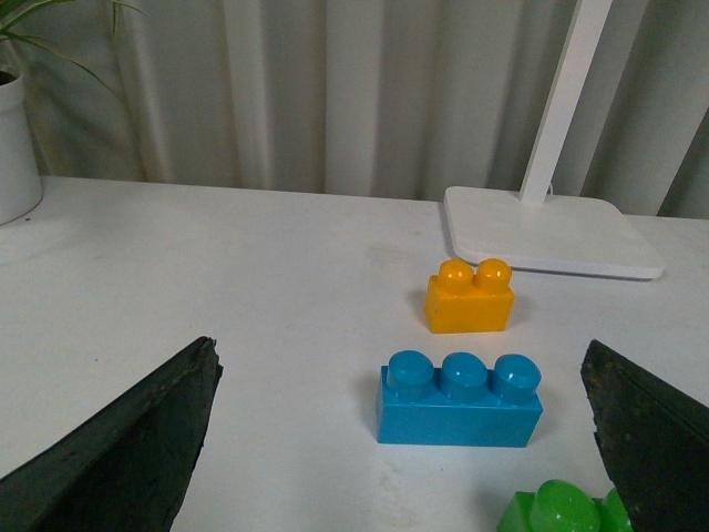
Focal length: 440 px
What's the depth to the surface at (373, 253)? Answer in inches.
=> Around 18.7in.
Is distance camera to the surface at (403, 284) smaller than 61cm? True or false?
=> true
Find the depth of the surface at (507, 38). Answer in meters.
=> The depth is 0.521m.
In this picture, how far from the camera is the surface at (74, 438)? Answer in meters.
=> 0.068m from the camera.
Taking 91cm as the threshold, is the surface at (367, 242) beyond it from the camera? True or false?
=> false
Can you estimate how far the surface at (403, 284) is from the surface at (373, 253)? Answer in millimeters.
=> approx 61mm
